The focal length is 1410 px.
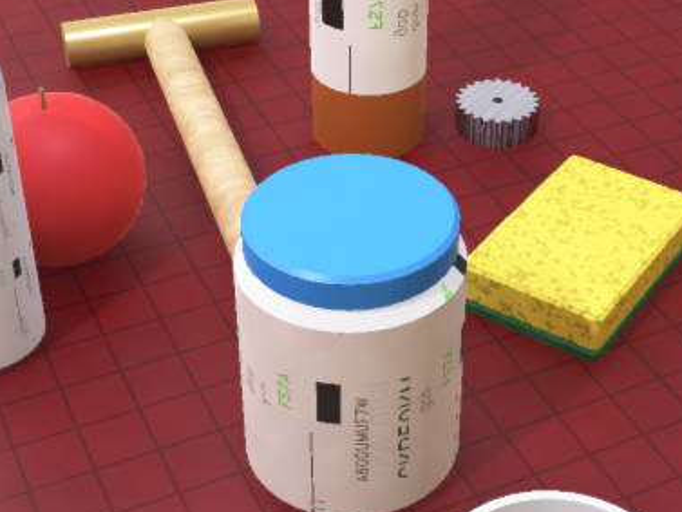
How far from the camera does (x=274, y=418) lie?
1.713ft

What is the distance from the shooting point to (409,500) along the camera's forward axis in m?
0.541

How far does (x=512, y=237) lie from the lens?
64.2 cm

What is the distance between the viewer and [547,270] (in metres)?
0.623

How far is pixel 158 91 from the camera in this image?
0.798 meters

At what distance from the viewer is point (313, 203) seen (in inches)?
20.00

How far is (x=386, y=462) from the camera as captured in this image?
0.523 metres

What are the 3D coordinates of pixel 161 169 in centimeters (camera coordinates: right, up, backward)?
(-9.2, 4.5, -73.7)

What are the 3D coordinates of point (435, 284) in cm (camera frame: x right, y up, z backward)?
(3.3, -1.0, -49.1)

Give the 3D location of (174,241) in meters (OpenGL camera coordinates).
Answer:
(-0.079, 0.007, -0.687)

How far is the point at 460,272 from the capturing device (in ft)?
1.657

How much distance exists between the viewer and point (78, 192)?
627 mm
